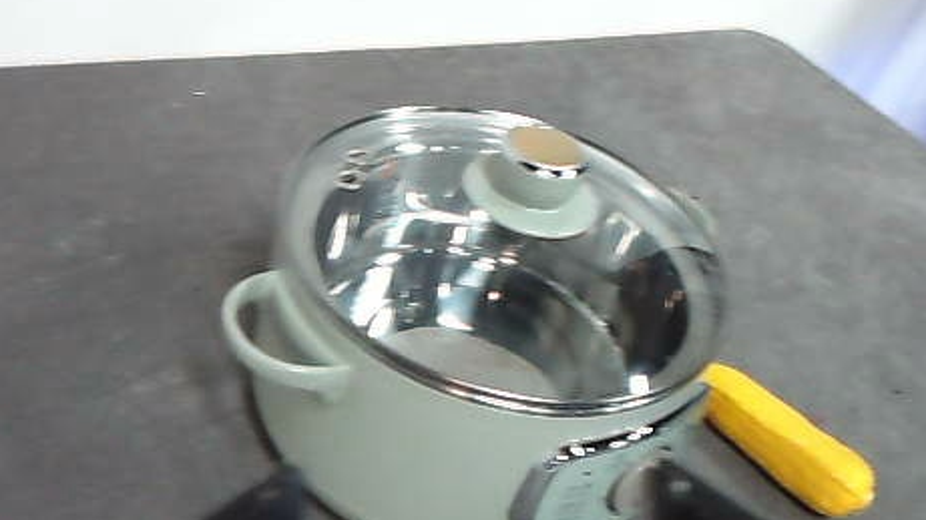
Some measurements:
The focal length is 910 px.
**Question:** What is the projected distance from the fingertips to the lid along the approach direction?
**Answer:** roughly 0.433 m

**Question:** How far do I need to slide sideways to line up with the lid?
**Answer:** 0.025 m to the left

